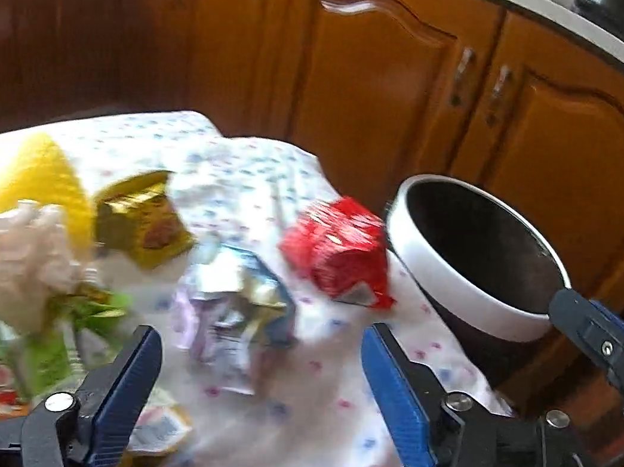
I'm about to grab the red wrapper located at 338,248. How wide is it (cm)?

The true width of the red wrapper located at 338,248 is 7.5 cm.

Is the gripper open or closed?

The gripper is open.

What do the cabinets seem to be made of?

They seem to be made of wood.

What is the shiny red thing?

A crumpled wrapper

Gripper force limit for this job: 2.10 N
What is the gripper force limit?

2.10 N

